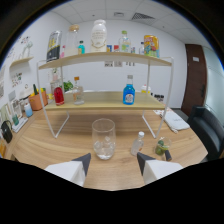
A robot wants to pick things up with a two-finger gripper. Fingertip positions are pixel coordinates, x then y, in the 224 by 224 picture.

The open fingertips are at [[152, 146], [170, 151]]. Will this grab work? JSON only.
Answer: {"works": true}

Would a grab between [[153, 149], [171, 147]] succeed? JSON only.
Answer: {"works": true}

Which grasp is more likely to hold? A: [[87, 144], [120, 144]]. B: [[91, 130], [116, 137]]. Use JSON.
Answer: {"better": "B", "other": "slips"}

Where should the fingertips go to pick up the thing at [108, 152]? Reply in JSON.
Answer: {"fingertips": [[89, 134], [118, 132]]}

